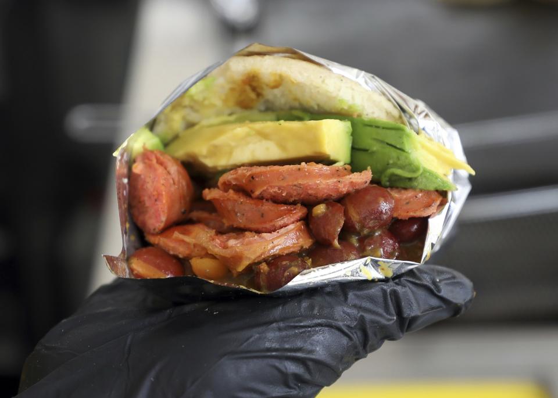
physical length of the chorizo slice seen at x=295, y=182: 4.3 cm
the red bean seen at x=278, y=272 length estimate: 1.6 cm
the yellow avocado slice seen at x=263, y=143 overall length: 5.5 cm
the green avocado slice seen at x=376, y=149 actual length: 8.2 cm
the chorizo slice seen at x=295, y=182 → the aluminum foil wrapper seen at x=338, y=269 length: 2.8 cm
